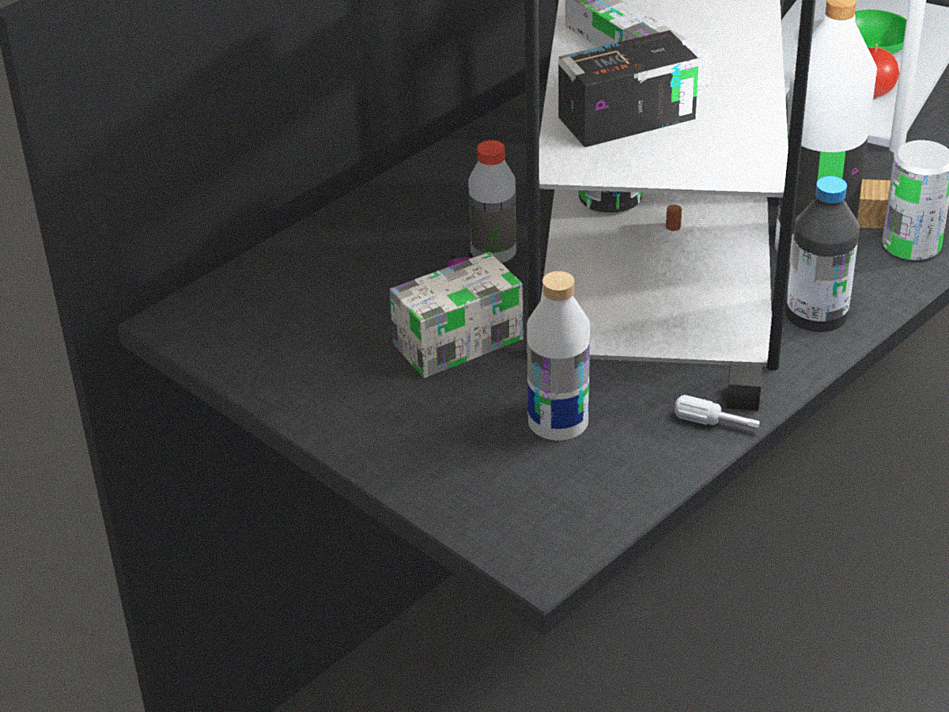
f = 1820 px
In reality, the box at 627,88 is 0.09 m wide.
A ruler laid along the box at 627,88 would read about 0.14 m.
